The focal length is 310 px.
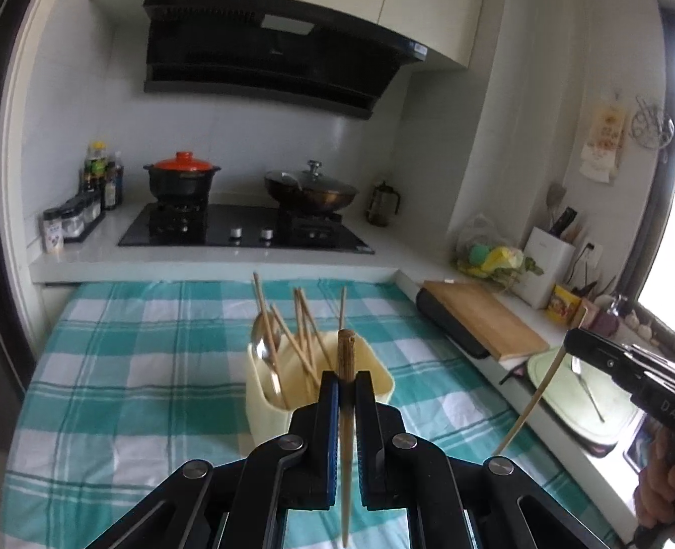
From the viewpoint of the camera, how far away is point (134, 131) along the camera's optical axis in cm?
90.6

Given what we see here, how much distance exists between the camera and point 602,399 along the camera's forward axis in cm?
45.8

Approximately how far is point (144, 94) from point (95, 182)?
0.377m

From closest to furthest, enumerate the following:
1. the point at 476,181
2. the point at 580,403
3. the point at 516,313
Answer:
the point at 580,403 → the point at 516,313 → the point at 476,181

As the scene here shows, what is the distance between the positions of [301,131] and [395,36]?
0.549 metres

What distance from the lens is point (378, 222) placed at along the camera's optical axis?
1.342 metres

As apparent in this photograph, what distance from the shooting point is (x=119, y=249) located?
2.126 feet

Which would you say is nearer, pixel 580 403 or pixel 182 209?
pixel 580 403

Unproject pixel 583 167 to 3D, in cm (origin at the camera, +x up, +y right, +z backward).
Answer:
(39.1, 83.7, -77.5)

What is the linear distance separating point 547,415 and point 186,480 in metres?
0.589

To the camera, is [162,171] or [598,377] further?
[162,171]

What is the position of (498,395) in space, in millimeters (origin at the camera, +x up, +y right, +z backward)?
(-243, 332, -544)

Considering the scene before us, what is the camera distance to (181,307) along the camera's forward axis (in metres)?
0.594

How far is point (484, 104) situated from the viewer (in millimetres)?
841

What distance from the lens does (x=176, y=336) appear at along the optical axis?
0.513 meters

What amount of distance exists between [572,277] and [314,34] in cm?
119.1

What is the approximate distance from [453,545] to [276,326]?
36.9 cm

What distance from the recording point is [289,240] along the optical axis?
91.2 cm

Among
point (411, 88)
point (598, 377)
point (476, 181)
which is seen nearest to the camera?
point (598, 377)

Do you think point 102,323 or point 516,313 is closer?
point 102,323

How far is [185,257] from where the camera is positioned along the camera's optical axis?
0.687 m

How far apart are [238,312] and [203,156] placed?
0.767 meters

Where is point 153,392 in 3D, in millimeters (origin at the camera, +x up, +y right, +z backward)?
(-171, -281, -386)
